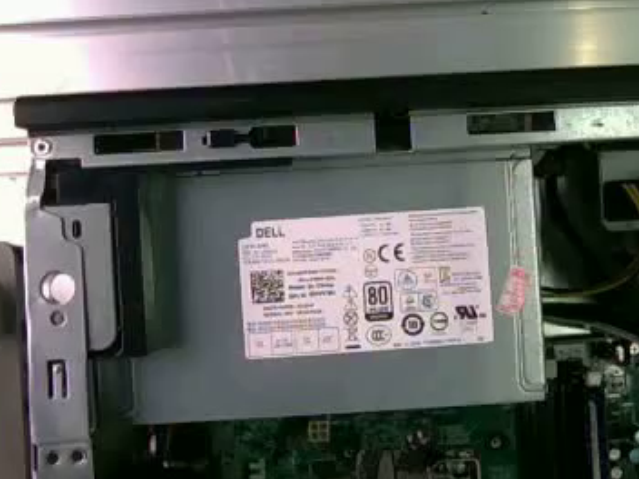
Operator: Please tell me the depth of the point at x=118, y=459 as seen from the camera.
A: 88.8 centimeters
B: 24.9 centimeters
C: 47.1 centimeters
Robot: B: 24.9 centimeters
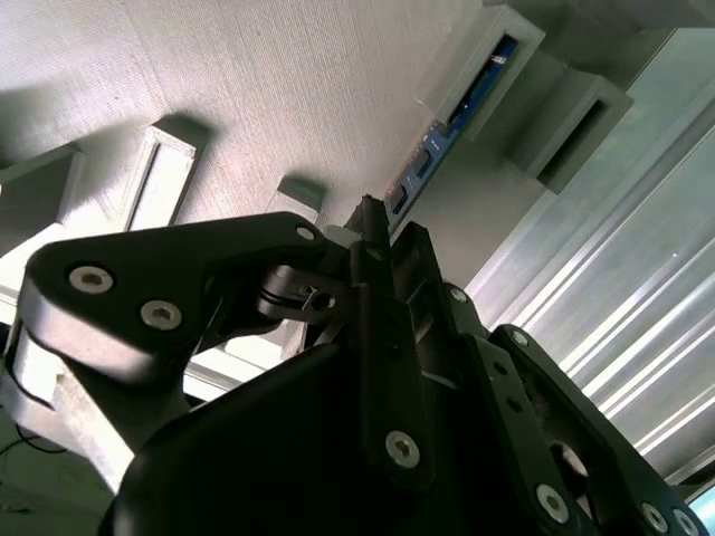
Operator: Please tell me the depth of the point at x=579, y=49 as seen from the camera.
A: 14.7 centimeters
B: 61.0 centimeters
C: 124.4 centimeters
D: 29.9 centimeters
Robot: A: 14.7 centimeters
